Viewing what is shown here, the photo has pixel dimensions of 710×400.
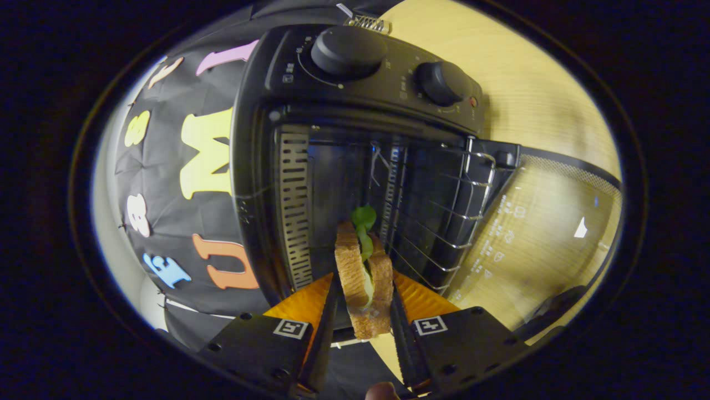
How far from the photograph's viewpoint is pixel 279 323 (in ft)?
0.19

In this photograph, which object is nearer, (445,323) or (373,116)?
(445,323)

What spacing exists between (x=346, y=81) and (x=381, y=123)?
32 millimetres

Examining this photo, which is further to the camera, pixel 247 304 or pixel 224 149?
pixel 247 304

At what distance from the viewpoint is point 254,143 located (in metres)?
0.07

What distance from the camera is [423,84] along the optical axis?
74 mm

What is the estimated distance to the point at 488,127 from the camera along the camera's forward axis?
118mm

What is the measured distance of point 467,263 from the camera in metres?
0.16

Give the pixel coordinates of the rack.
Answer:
(444, 221)

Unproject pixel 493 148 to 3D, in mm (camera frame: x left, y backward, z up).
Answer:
(-97, -98, 49)

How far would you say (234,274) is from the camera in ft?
1.96

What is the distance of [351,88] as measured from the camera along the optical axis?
2.66 inches

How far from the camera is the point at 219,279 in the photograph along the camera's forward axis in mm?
589

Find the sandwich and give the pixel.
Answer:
(365, 284)

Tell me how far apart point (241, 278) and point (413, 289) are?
79.8cm

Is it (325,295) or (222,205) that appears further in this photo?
(222,205)

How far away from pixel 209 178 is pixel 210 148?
123 millimetres

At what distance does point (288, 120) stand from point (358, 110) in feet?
0.11

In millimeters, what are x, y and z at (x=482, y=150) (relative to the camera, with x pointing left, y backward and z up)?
(-92, -107, 48)
